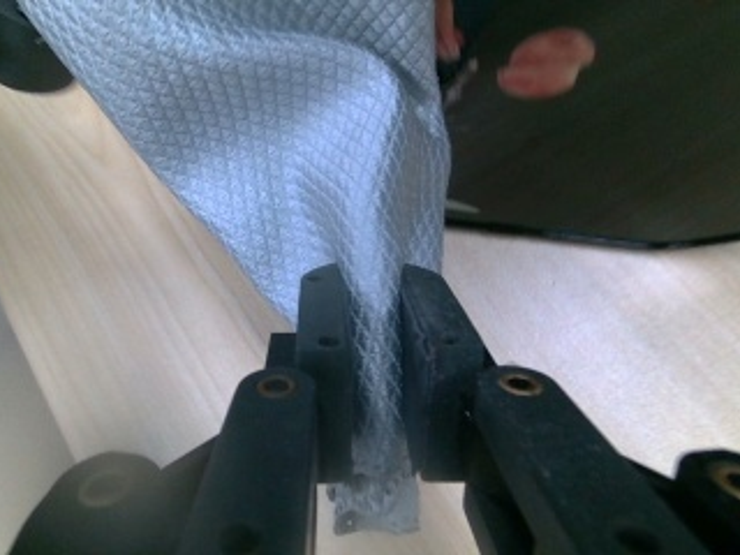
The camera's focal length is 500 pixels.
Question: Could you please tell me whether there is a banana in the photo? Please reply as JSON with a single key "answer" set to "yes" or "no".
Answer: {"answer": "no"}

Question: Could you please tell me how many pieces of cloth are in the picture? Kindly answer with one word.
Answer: One

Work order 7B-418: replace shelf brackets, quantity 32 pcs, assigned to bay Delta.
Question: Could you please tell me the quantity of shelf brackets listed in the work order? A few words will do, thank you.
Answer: 32 pcs

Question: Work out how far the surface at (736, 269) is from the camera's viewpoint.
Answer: 0.17 meters

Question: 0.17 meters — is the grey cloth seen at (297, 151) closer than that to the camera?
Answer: yep

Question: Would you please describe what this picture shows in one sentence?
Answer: A dark robotic gripper is pinching a light blue-grey cloth with a diamond-patterned texture above a pale wood-grain surface, with a dark glossy object behind it.

